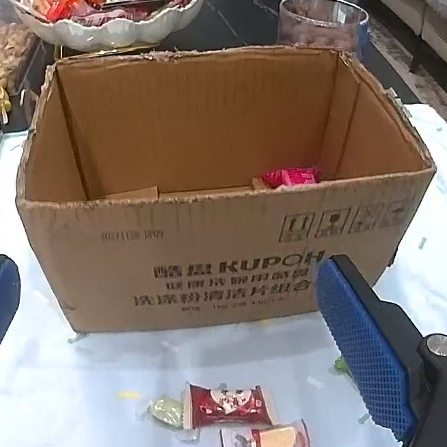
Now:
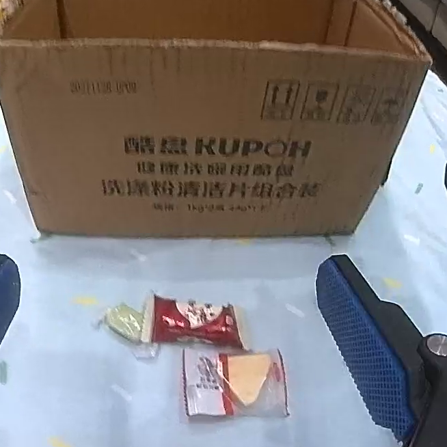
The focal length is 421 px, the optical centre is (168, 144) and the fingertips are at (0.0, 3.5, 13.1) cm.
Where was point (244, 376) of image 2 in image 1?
[274, 446]
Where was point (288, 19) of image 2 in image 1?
[291, 103]
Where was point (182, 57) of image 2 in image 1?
[205, 208]
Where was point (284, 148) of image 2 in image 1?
[300, 258]
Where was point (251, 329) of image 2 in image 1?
[277, 405]
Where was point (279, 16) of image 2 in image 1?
[282, 101]
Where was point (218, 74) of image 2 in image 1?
[239, 216]
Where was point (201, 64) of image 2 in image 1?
[223, 211]
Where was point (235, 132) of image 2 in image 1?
[255, 254]
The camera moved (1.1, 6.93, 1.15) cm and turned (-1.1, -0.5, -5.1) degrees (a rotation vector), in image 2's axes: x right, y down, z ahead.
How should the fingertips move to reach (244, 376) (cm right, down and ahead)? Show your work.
Same point in image 1: (274, 446)
Lens distortion: too large to triangulate
Depth ≈ 20.7 cm
Right of the camera ≈ 4.2 cm
Down from the camera ≈ 12.9 cm
From the fingertips = (right, down, depth) − fingertips = (4.2, 12.9, 20.7) − (0.0, 3.5, 13.1) = (4.2, 9.4, 7.6) cm
Between the fingers? no
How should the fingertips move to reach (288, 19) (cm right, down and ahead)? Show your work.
Same point in image 1: (291, 103)
Lens distortion: too large to triangulate
Depth ≈ 32.7 cm
Right of the camera ≈ 10.0 cm
Down from the camera ≈ -10.4 cm
From the fingertips = (right, down, depth) − fingertips = (10.0, -10.4, 32.7) − (0.0, 3.5, 13.1) = (10.0, -13.9, 19.6) cm
Between the fingers? no
